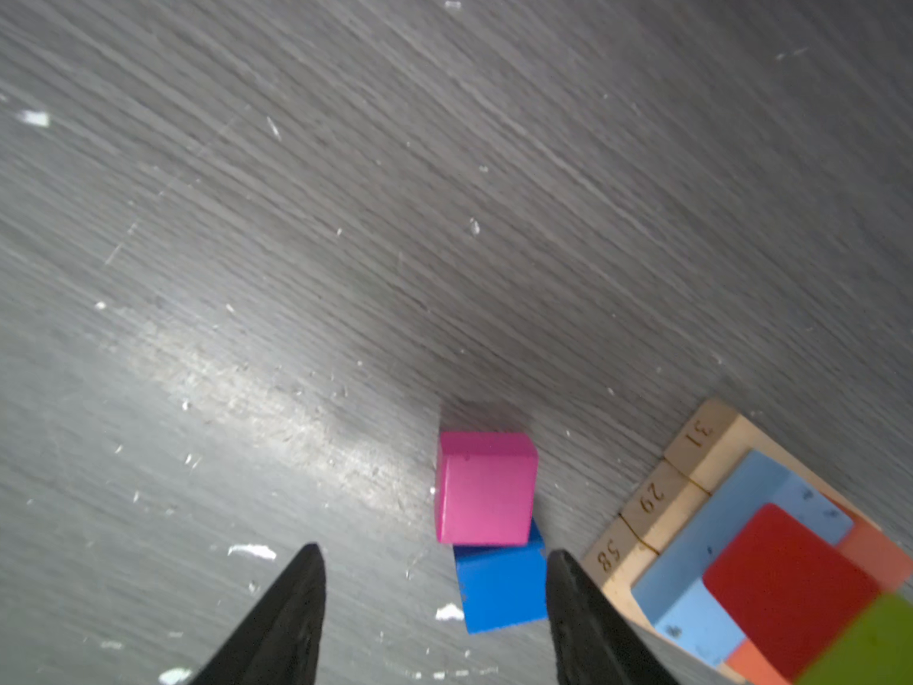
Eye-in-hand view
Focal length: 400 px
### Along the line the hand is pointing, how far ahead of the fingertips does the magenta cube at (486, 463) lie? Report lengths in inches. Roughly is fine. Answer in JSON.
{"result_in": 1}

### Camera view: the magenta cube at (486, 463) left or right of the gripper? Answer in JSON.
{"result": "right"}

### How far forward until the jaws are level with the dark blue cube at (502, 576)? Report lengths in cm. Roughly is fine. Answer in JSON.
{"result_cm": 2}

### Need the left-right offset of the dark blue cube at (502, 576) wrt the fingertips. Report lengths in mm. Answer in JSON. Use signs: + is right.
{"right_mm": 21}

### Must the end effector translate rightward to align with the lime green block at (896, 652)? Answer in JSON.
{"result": true}

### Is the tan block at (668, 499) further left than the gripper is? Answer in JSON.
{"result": false}

